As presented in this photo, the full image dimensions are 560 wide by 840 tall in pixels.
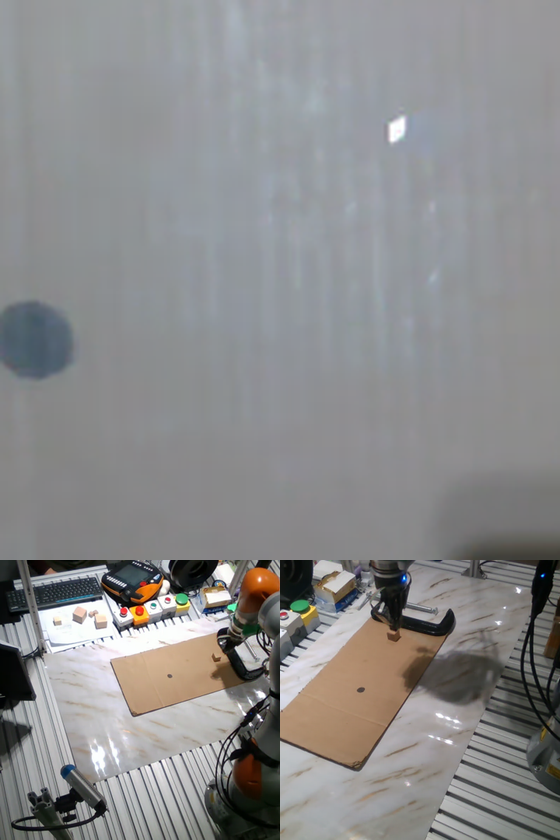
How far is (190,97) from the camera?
22.0 centimetres

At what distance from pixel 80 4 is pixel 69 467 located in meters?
0.078

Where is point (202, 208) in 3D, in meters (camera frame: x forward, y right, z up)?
(0.219, -0.013, 0.012)

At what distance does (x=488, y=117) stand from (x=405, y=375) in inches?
1.80

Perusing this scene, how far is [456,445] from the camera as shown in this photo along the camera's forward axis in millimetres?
213

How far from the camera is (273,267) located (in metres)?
0.217

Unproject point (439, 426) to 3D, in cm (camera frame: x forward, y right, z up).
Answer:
(21.3, 2.7, -2.5)

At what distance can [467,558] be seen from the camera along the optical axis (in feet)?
0.694

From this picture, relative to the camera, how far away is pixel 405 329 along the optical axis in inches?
8.44

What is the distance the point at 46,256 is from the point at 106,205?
1.3 cm

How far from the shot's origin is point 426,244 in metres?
0.215

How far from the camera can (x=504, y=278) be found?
0.213 metres

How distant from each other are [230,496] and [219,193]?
0.051 meters

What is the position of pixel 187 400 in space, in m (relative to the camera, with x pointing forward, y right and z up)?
(0.218, -0.015, -0.020)

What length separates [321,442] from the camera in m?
0.215

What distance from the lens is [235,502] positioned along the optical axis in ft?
0.710

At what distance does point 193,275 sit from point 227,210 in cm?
1.2

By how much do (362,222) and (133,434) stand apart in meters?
0.053
